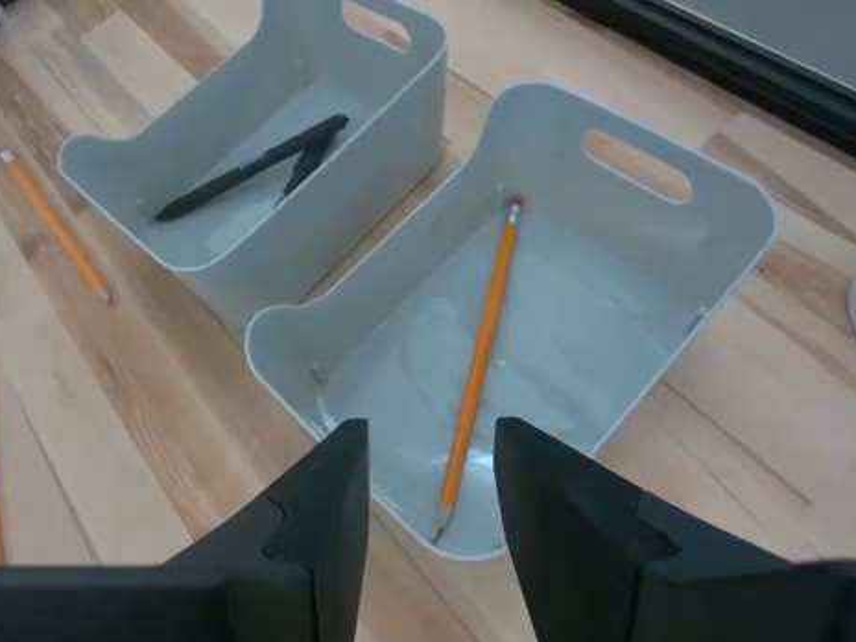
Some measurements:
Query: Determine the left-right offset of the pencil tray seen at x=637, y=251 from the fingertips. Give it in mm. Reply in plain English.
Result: Probably 126 millimeters right.
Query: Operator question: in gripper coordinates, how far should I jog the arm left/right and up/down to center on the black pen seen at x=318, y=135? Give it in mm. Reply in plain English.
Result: Shift 47 millimeters left and 41 millimeters up.
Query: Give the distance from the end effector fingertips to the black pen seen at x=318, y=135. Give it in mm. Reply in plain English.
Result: approx 318 millimeters
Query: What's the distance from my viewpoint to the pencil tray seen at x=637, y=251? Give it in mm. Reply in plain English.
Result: Roughly 312 millimeters from the viewpoint.
